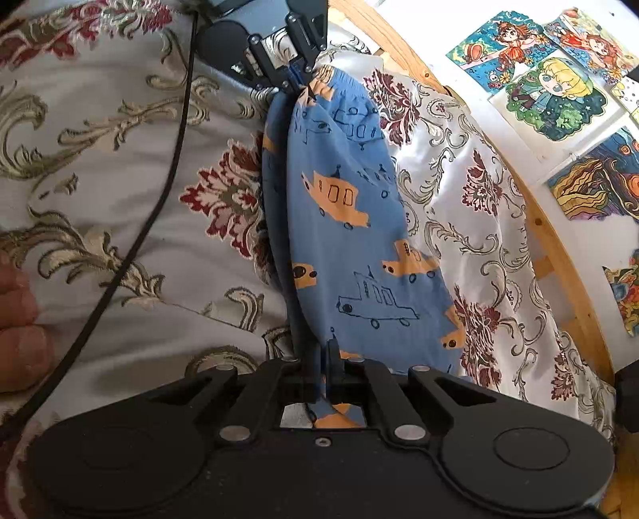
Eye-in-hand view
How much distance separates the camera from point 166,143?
Maybe 169 mm.
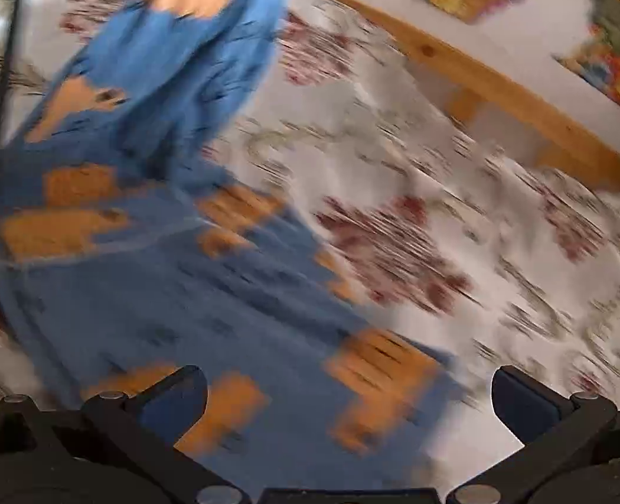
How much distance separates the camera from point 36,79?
Maybe 304 mm.
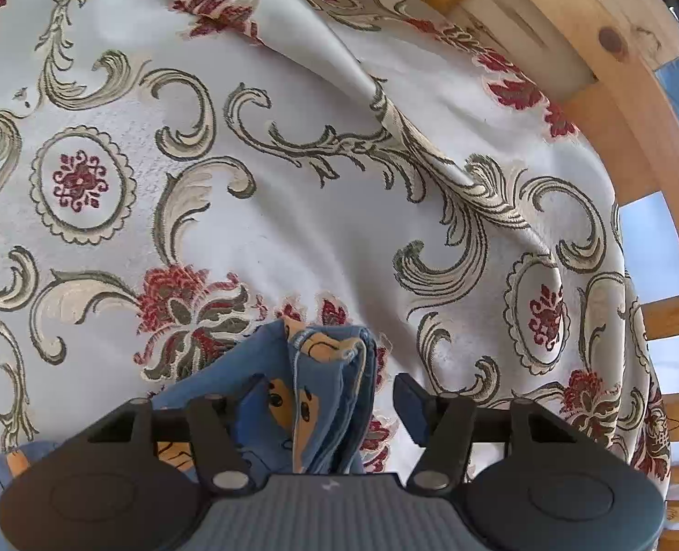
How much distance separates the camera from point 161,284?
Maybe 165 mm.
